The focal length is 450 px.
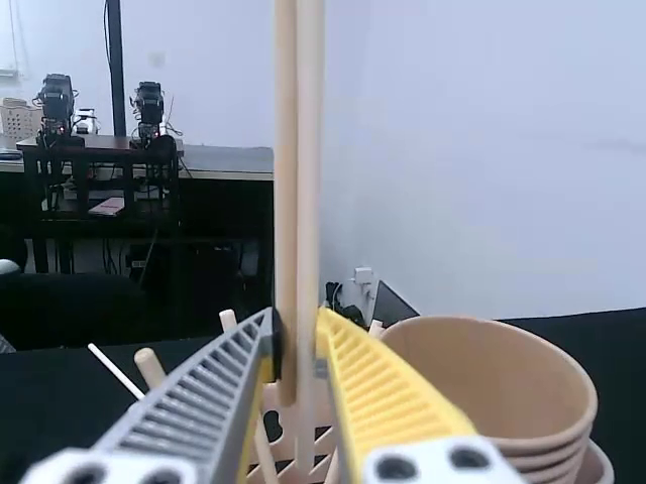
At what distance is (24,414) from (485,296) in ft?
3.11

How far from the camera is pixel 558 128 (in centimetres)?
86.4

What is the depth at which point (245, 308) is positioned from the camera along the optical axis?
1668mm

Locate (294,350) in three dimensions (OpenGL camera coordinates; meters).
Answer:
(-0.008, -0.030, -0.128)

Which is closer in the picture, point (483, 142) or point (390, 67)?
point (483, 142)

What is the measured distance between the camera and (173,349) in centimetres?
42.9

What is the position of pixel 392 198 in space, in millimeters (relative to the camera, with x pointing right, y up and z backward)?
(217, 137, -1407)

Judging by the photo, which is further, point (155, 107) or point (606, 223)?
point (155, 107)

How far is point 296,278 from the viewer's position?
12.3 cm

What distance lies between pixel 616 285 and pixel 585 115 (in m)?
0.30

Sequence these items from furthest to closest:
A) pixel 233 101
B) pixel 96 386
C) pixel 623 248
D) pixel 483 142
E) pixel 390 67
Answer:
pixel 233 101, pixel 390 67, pixel 483 142, pixel 623 248, pixel 96 386

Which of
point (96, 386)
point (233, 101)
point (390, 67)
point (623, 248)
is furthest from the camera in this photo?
point (233, 101)

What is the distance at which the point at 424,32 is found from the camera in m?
1.22

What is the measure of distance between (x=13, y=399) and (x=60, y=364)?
47 millimetres

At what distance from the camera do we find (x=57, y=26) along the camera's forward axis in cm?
190.9

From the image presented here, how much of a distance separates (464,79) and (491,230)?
365 mm

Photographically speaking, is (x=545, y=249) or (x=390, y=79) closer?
(x=545, y=249)

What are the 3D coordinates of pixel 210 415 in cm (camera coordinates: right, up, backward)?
(-2.1, -3.3, -8.7)

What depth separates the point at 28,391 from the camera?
1.162 feet

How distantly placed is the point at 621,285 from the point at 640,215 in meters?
0.12

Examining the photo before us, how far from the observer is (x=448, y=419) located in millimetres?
87

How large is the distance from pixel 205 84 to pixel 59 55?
66.4 centimetres

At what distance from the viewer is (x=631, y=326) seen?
1.951 ft
